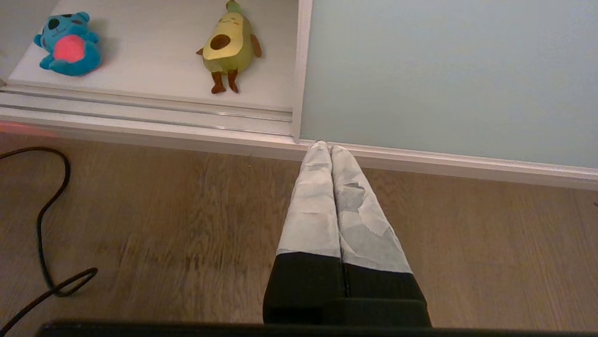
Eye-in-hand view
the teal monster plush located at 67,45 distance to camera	71.8 cm
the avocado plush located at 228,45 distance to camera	72.7 cm
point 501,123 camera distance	67.1 cm
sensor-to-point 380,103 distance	62.5 cm
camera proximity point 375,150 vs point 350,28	point 350,28
